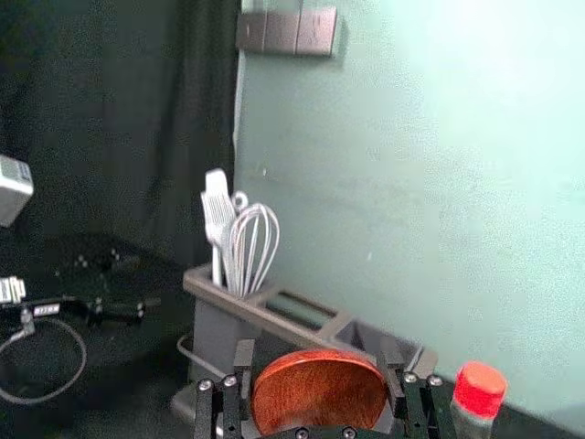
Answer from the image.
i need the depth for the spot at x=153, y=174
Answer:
Around 87.9 cm.
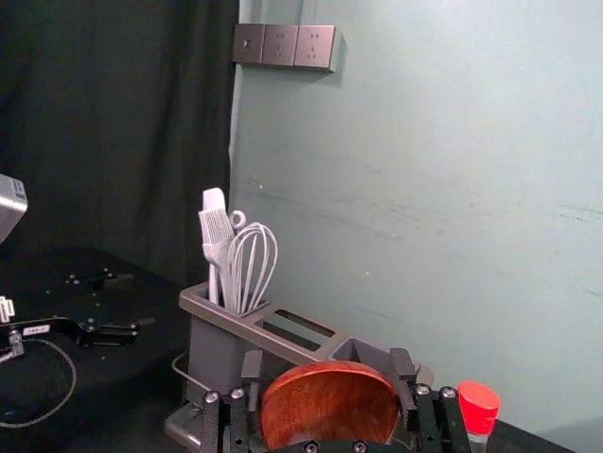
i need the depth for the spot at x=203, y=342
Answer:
Around 35.6 cm.
